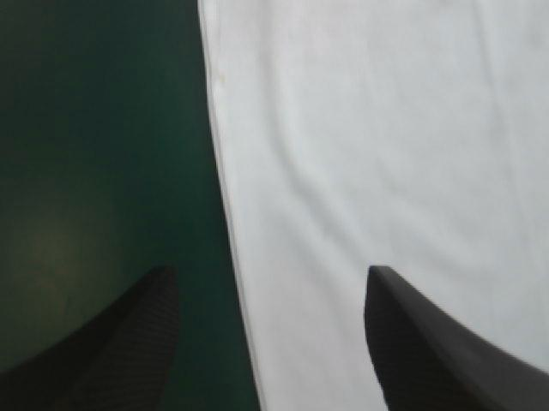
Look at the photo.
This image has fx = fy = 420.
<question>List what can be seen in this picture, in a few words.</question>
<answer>White cloth, dark green surface, two black gripper fingers</answer>
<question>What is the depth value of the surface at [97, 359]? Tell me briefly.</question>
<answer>Depth: 73 mm.</answer>
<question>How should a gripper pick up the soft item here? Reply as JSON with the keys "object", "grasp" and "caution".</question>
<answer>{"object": "white cloth", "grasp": "pinch the fabric at its edge or at a raised wrinkle", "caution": "lift slowly so it doesn't slip or bunch up"}</answer>
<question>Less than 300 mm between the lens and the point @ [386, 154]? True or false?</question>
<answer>true</answer>
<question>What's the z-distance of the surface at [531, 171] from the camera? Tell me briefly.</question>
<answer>Around 240 mm.</answer>
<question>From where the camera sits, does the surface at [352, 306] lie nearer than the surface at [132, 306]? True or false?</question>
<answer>false</answer>
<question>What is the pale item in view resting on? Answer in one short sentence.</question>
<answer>The white cloth is lying on a dark green surface.</answer>
